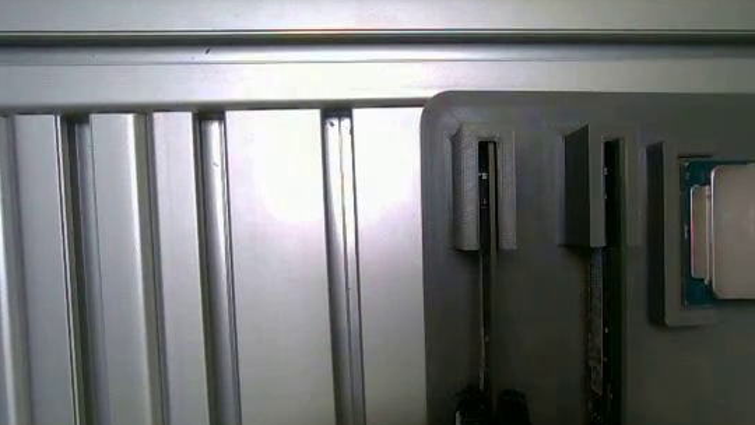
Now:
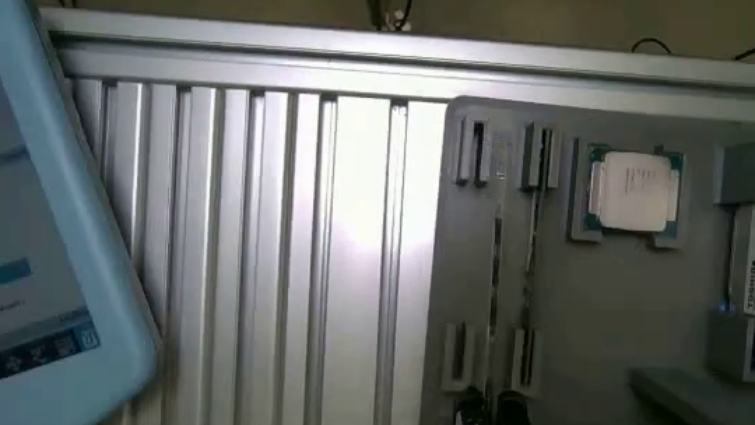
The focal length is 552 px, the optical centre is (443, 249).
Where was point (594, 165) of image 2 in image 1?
[693, 193]
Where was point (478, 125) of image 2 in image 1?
[486, 143]
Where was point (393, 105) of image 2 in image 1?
[327, 118]
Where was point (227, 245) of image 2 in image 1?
[56, 398]
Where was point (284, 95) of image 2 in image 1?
[131, 120]
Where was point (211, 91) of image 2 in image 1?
out of view
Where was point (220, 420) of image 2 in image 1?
out of view
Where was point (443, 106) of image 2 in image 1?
[416, 112]
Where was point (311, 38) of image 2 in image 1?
[167, 12]
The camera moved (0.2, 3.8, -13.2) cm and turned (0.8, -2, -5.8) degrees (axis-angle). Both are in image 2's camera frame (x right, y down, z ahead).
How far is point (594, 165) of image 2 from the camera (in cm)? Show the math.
In image 1: (693, 193)
Lens distortion: small
Corrected for the turn = (693, 193) rotated by (-0.8, 2, 5.8) degrees = (720, 227)
Disparity in x = 720 - 594 = 126 px
Pixels from centre = 720 - 443 = 277 px
Depth = (focal length × move right - pixels from centre × move ahead) / disparity = (552 × 0.2 - 277 × (-13.2)) / 126 = (110.4 - (-3656.4)) / 126 = 3766.8 / 126 = 29.9 cm
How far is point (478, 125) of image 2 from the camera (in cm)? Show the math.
In image 1: (486, 143)
Lens distortion: small
Corrected for the turn = (486, 143) rotated by (-0.8, 2, 5.8) degrees = (515, 156)
Disparity in x = 515 - 478 = 37 px
Pixels from centre = 515 - 443 = 72 px
Depth = (focal length × move right - pixels from centre × move ahead) / disparity = (552 × 0.2 - 72 × (-13.2)) / 37 = (110.4 - (-950.4)) / 37 = 1060.8 / 37 = 28.7 cm
